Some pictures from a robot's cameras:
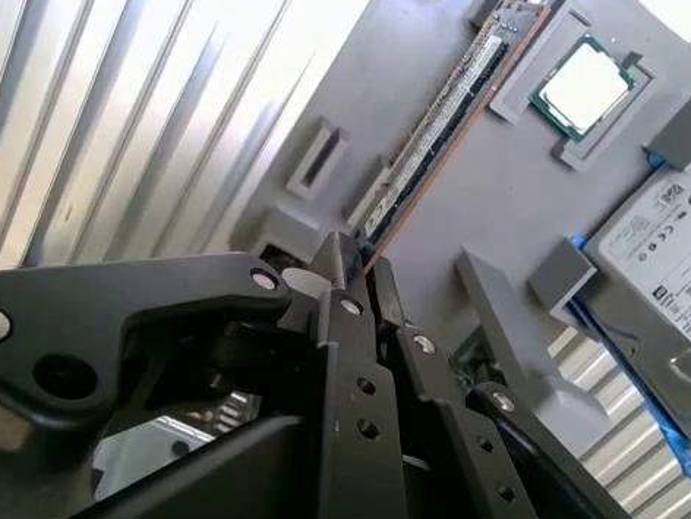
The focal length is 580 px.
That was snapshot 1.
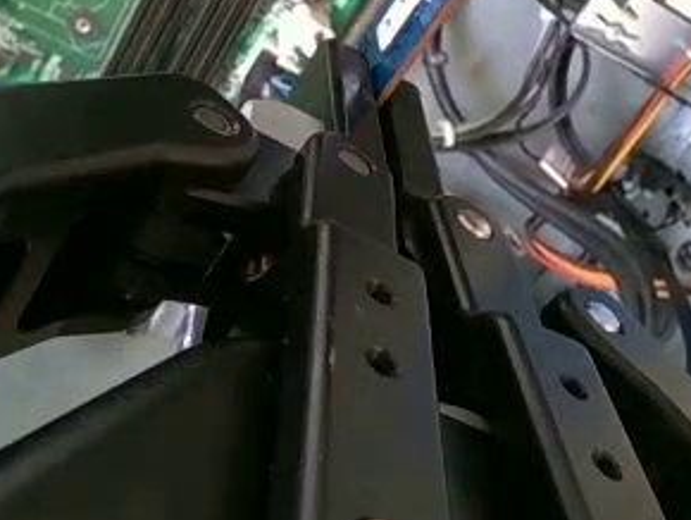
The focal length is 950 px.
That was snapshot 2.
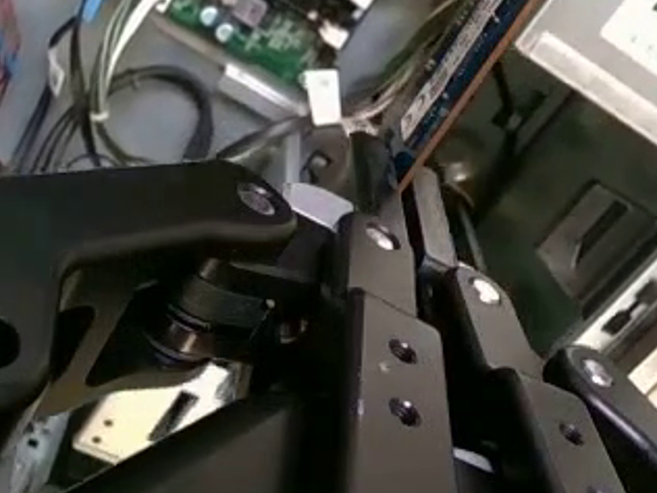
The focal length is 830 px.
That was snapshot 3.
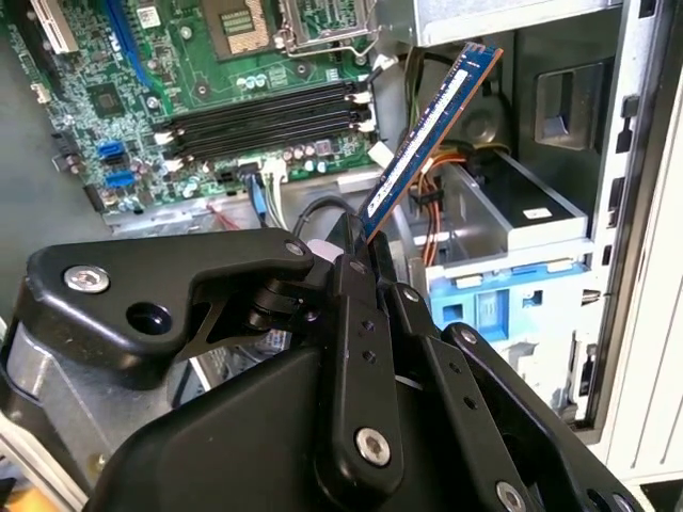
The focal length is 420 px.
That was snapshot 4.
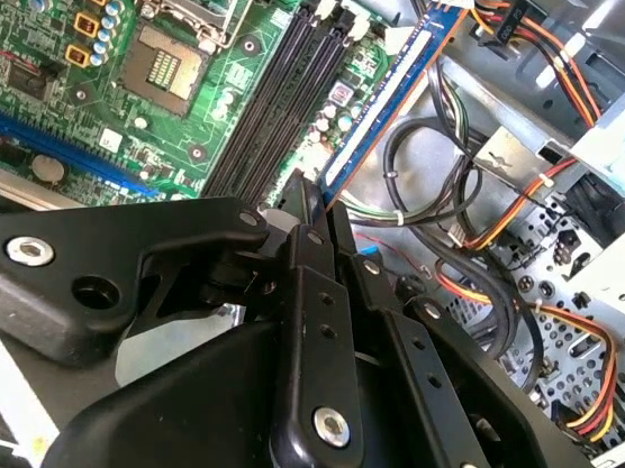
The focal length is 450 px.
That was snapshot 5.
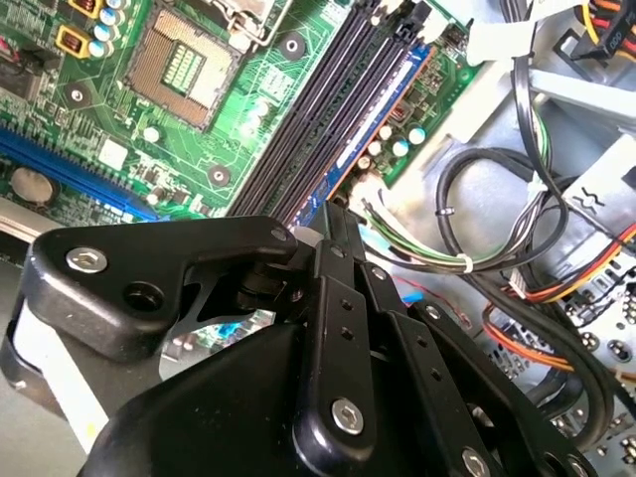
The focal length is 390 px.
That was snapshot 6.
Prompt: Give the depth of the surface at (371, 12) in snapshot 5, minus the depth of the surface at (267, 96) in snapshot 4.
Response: -7.3 cm

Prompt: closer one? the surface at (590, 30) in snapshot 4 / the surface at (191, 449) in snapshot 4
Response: The surface at (191, 449) in snapshot 4

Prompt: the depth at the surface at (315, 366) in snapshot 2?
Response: 7.9 cm

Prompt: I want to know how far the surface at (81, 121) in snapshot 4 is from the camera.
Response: 31.8 cm

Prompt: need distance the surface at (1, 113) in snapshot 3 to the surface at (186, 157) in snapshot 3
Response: 8.8 cm

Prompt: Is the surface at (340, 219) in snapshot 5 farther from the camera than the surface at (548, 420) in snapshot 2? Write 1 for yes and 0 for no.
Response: 1

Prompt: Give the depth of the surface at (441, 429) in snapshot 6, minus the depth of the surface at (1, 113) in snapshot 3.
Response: -31.9 cm

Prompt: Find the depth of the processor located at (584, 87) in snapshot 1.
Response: 28.5 cm

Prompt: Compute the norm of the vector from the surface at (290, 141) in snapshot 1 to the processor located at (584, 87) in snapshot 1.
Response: 14.6 cm

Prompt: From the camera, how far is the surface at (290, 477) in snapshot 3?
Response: 7.8 cm

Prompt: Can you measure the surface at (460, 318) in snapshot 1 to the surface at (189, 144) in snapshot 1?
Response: 18.6 cm

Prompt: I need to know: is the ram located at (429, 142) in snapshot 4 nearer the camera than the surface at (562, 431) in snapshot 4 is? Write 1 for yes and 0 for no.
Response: 0

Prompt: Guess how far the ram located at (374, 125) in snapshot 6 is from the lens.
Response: 16.9 cm

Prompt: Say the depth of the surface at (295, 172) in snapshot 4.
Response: 34.3 cm

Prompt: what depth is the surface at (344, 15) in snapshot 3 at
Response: 34.8 cm

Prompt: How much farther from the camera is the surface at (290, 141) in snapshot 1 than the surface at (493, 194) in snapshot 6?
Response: 7.2 cm

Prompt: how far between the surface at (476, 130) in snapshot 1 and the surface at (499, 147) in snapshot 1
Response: 1.6 cm

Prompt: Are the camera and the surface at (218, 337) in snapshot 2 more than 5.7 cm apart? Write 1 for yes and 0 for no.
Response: 1

